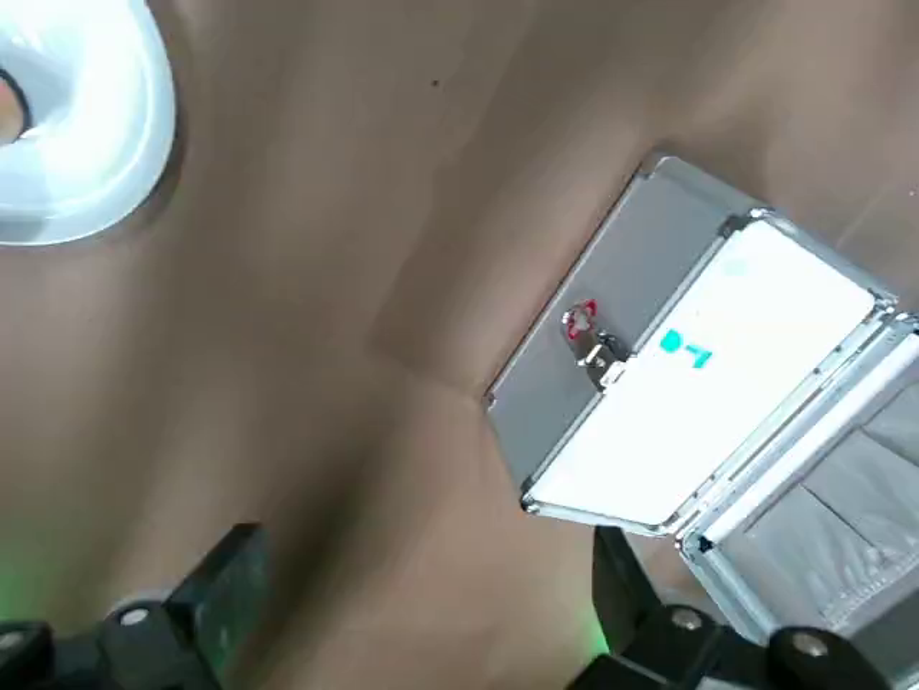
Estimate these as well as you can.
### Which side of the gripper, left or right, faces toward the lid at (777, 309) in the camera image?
right

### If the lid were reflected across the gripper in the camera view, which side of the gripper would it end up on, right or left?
left

